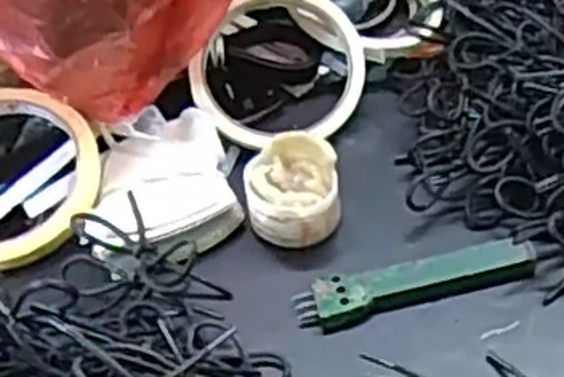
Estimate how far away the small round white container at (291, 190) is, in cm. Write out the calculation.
Endpoints: (294, 131), (293, 249)
Physical size ≈ 5.6 cm
Size in pixels = √((294 - 293)² + (249 - 131)²) = 118 px
Focal length ≈ 920 px
Depth = focal length · physical size / size in pixels = 920 · 5.6 / 118 = 43.7 cm
